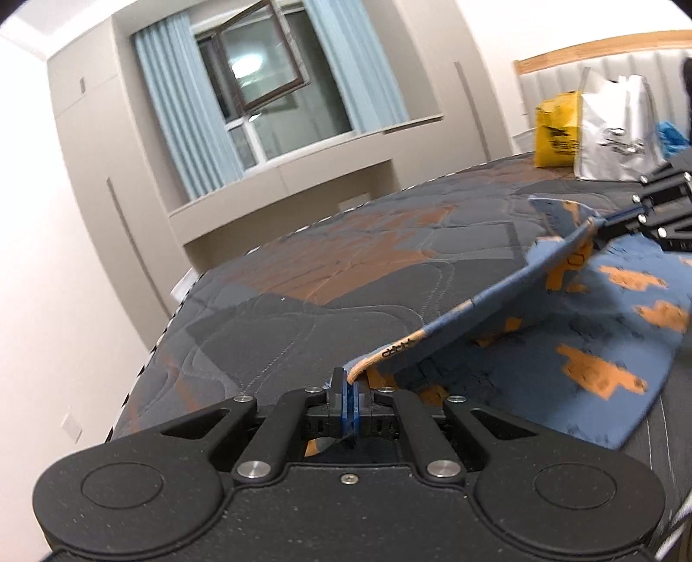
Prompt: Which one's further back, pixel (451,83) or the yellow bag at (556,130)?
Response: pixel (451,83)

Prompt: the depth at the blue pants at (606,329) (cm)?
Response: roughly 24.6 centimetres

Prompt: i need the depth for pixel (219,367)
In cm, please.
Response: roughly 47.2 centimetres

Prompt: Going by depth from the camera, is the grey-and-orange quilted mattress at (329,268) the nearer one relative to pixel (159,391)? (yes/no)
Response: no

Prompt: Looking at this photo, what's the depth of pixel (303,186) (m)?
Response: roughly 1.767 metres

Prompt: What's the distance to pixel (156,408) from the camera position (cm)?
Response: roughly 41.2 centimetres

